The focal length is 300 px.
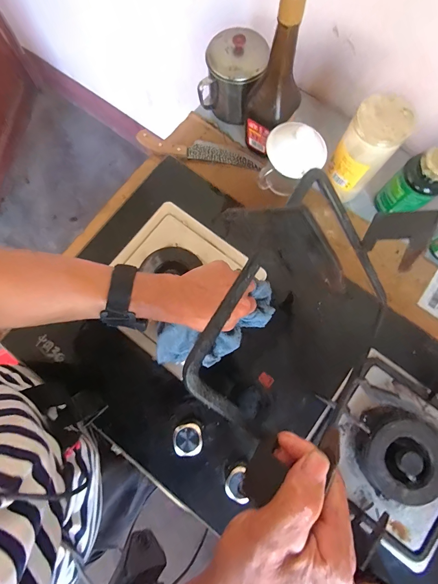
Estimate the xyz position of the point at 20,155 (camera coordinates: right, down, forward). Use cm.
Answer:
(-91.8, -63.3, 137.3)

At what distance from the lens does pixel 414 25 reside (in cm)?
60.5

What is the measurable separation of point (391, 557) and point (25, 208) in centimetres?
169.6

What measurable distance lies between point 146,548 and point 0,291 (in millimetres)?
247

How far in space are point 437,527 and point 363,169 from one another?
53.3 cm

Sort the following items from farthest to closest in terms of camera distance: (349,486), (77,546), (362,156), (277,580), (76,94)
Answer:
(76,94)
(362,156)
(349,486)
(77,546)
(277,580)

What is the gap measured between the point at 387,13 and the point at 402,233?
66.6cm

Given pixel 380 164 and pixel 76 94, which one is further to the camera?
pixel 76 94

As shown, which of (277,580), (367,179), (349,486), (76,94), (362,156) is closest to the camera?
(277,580)

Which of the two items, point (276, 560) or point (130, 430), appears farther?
point (130, 430)

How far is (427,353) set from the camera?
46.4 cm

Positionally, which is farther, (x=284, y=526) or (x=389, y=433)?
(x=389, y=433)

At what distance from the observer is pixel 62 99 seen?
1.372 metres

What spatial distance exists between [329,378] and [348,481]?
0.140 meters

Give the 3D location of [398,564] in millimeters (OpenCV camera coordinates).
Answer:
(238, 362, 395)

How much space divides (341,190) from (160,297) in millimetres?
418

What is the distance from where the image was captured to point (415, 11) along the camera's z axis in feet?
1.940

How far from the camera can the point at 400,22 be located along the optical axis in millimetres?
616

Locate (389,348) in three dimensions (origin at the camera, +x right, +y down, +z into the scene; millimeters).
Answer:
(280, 93, 488)

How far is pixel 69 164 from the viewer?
143.3cm

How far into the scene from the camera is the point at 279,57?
1.426ft

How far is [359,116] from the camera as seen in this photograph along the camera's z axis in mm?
436

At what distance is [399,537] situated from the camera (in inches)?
15.82
